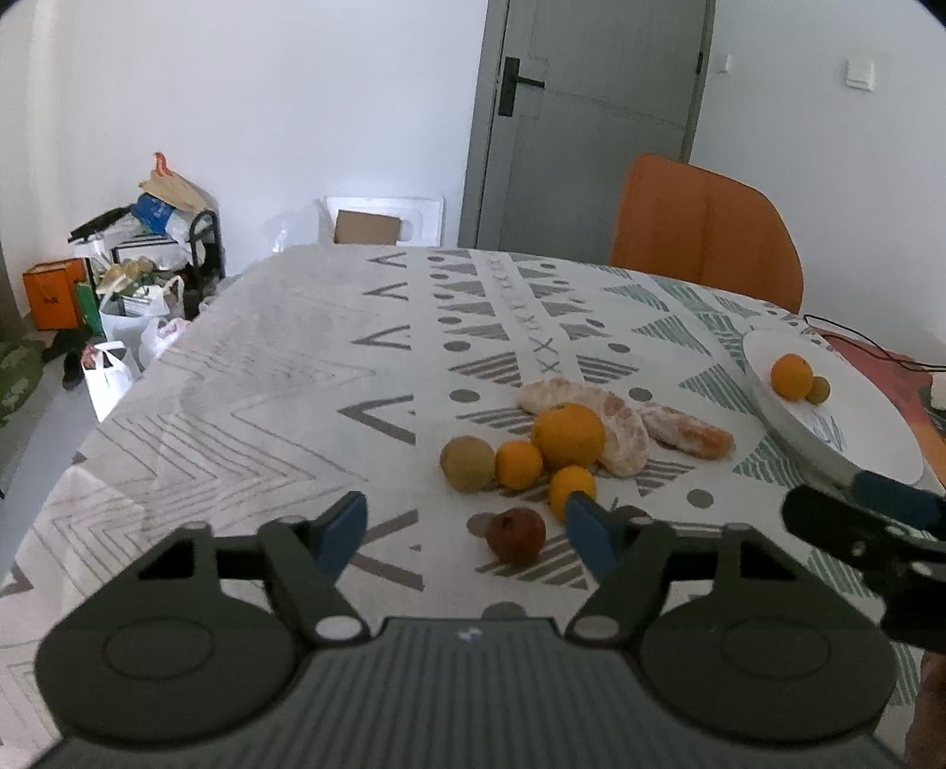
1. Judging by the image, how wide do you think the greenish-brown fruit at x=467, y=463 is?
About 0.026 metres
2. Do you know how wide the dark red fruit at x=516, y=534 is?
About 0.026 metres
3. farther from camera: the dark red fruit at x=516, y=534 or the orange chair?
The orange chair
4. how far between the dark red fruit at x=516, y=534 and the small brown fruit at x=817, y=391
About 0.335 metres
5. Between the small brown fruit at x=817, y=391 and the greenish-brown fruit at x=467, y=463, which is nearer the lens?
The greenish-brown fruit
